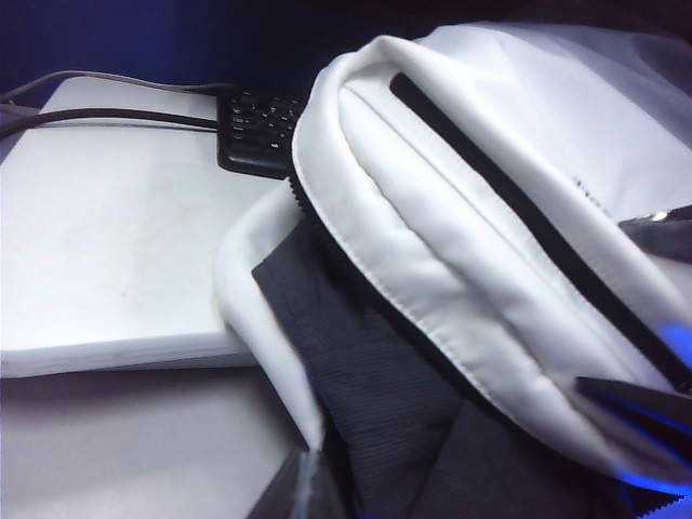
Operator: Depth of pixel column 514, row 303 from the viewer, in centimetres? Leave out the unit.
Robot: 19
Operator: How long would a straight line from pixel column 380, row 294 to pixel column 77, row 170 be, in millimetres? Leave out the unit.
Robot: 263
